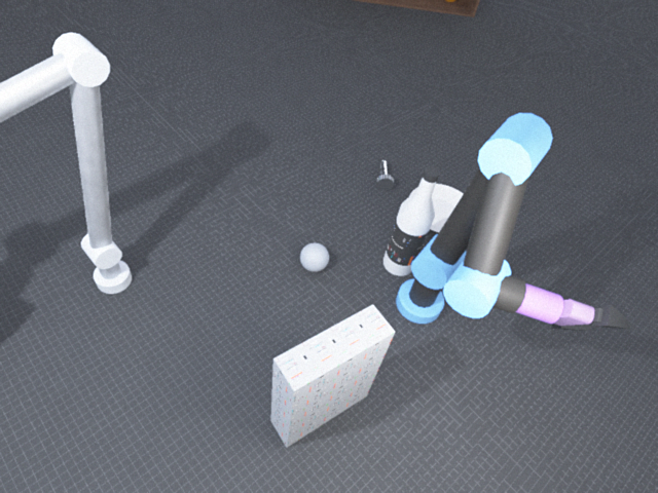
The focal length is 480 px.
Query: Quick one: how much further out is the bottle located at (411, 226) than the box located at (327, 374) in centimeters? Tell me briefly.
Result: My estimate is 31.1 centimetres.
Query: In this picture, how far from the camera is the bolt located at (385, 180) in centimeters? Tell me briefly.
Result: Estimated at 129.5 centimetres.
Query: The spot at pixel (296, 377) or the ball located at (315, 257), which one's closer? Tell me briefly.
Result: The spot at pixel (296, 377), I think.
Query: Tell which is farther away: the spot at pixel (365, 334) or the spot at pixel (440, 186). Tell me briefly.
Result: Probably the spot at pixel (440, 186).
